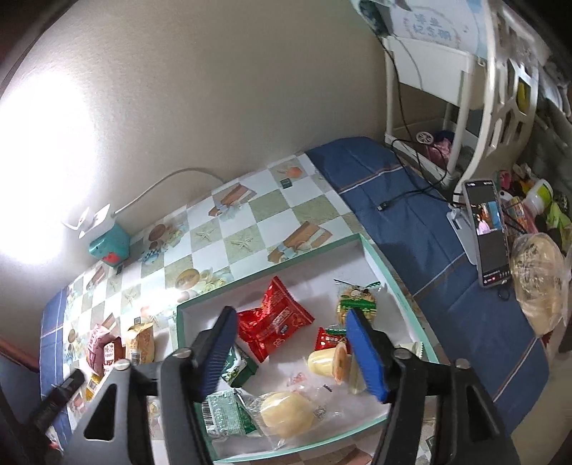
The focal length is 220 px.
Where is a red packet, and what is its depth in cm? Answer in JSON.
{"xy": [275, 322], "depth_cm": 24.7}
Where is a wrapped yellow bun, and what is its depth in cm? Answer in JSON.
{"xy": [286, 413], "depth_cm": 18.1}
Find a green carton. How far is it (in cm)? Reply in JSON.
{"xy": [238, 368], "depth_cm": 23.0}
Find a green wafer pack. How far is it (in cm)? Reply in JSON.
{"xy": [223, 415], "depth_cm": 19.7}
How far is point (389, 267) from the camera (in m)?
0.29
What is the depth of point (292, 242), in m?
0.35
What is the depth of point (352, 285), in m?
0.29
